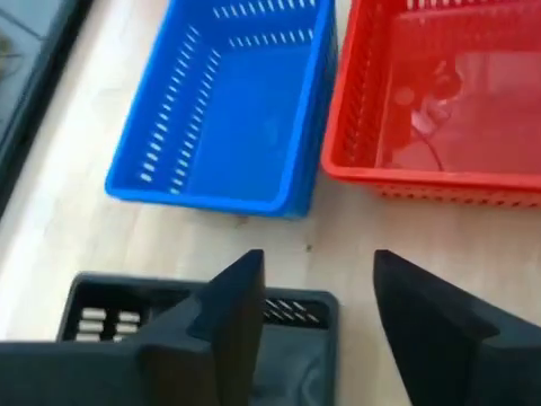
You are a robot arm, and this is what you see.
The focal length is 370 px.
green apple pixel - not visible
